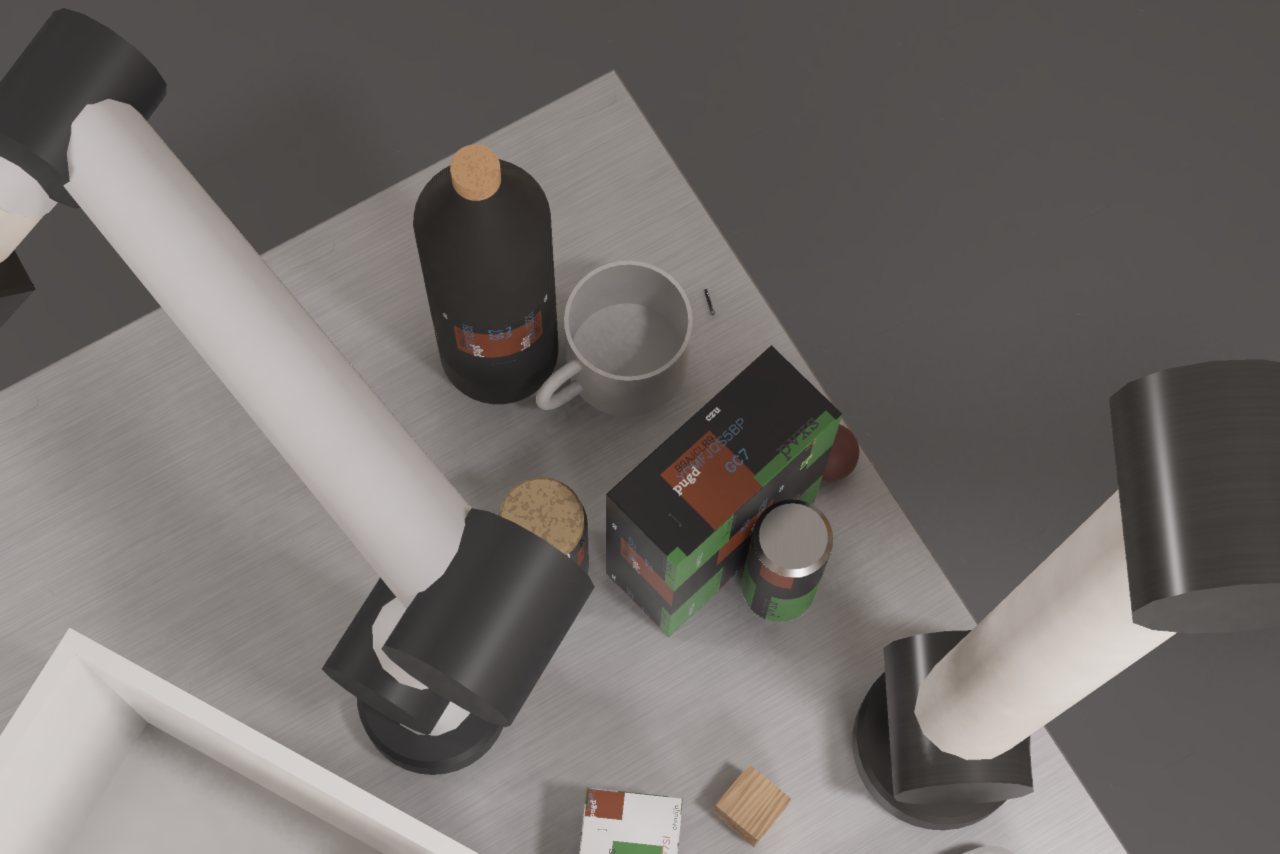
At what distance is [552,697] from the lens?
1525 millimetres

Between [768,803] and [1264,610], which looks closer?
[1264,610]

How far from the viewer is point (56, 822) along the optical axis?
1429 mm

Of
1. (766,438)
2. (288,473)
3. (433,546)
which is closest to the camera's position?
(433,546)

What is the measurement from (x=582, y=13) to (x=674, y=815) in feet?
4.632

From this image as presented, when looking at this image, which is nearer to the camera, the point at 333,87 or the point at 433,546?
the point at 433,546

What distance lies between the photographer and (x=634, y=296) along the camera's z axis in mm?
1601

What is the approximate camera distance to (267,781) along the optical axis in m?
1.437

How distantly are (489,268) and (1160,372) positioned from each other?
538 millimetres

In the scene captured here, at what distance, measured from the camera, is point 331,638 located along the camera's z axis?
153.6 cm

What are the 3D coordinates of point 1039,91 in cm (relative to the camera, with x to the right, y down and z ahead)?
(47.7, -40.0, 259.6)

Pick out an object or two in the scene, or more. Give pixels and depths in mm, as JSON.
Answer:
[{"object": "box", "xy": [716, 488], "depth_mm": 1368}, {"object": "cube", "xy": [751, 805], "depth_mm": 1466}]

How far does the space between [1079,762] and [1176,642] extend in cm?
17.5

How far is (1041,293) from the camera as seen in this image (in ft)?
8.247

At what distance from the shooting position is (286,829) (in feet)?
4.888

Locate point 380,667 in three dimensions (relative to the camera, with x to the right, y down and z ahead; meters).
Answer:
(-0.155, 0.144, 1.300)

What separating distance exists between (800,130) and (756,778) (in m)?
1.255

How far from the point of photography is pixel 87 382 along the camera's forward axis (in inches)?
62.74
